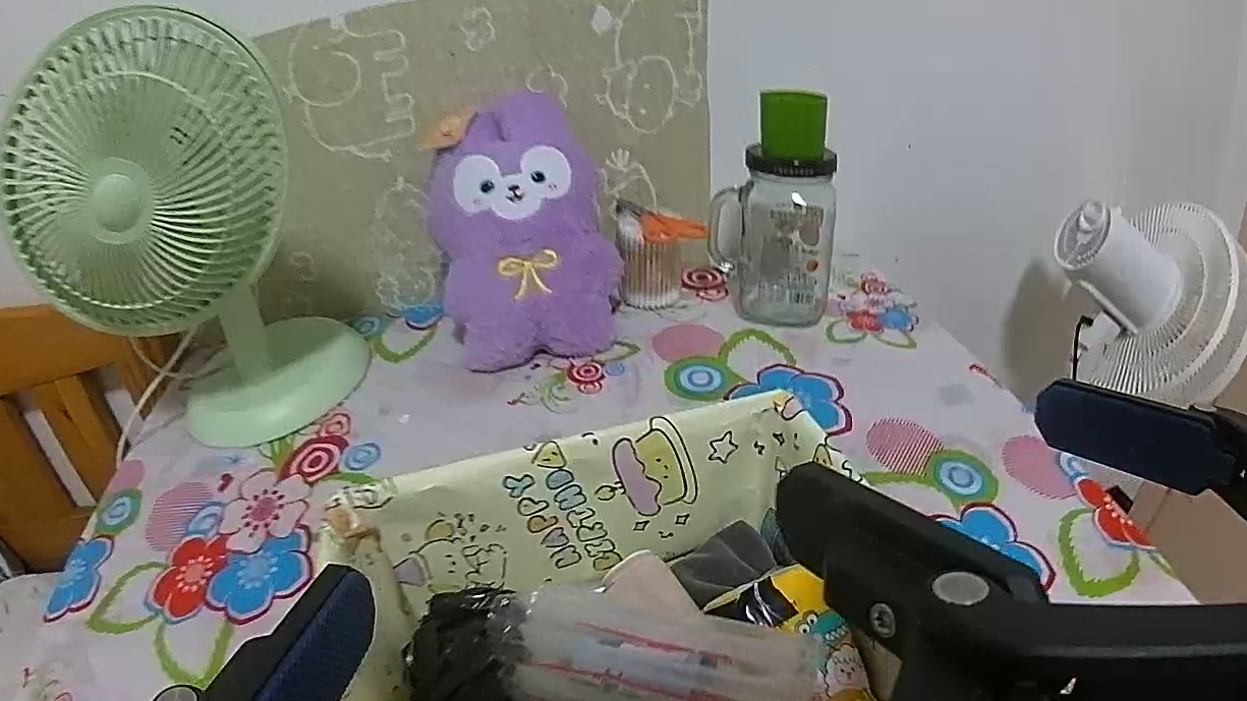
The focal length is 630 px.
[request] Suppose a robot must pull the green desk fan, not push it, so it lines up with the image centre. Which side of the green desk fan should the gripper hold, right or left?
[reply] right
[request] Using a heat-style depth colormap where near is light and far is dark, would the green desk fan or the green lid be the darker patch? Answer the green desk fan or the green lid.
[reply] the green lid
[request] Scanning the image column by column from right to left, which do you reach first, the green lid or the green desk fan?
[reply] the green lid
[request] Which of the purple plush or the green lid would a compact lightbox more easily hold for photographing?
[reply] the green lid
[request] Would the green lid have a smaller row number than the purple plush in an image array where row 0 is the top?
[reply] yes
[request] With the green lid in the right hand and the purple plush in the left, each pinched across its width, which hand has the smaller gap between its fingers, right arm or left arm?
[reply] right arm
